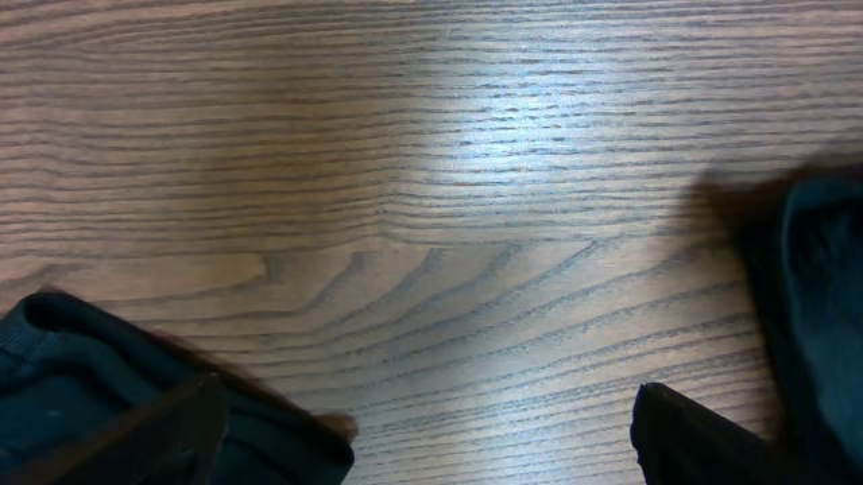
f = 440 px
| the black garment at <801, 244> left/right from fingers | 14.4 cm to the right |
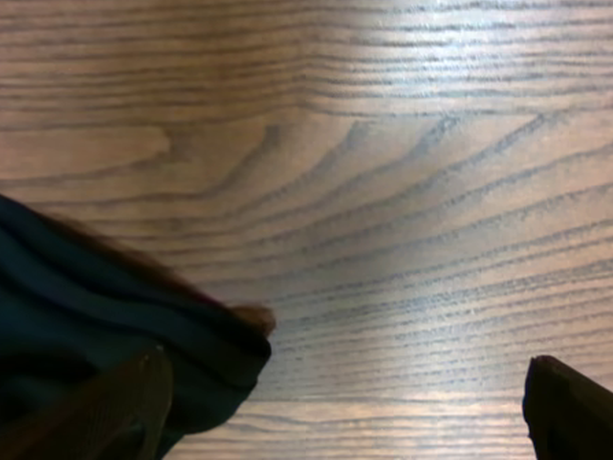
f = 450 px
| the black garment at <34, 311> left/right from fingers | 12.0 cm to the left |
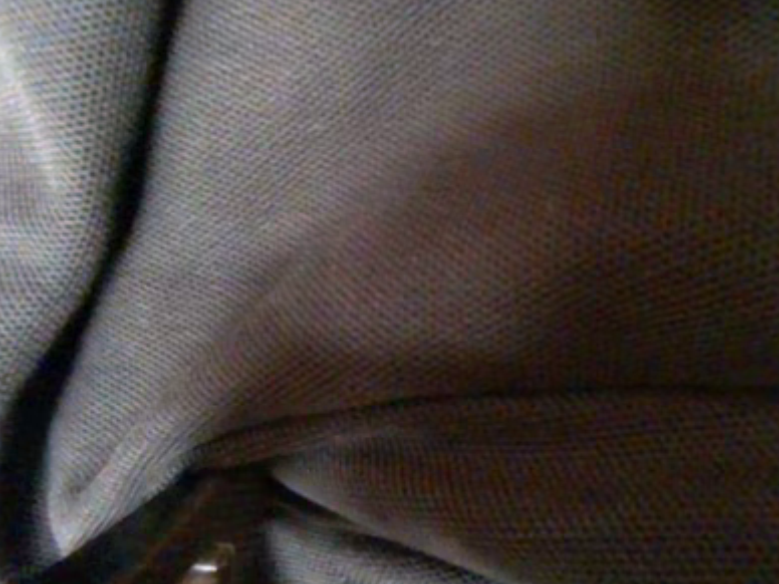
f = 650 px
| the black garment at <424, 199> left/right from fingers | 0.4 cm to the left |
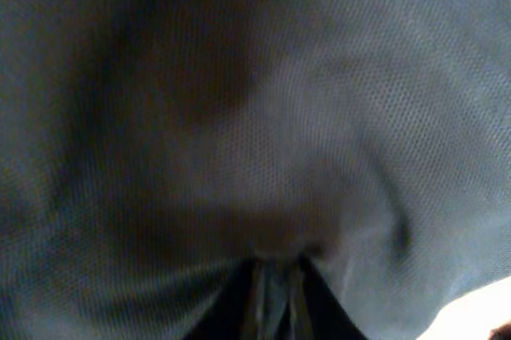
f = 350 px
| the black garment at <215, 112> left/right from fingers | 1.3 cm to the left |
